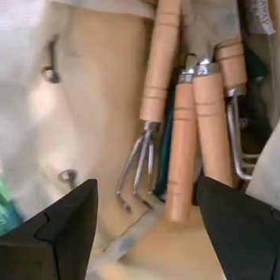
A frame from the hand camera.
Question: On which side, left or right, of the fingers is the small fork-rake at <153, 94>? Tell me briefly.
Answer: From what I can see, right.

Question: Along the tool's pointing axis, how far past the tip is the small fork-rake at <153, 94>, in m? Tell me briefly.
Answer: 0.077 m.

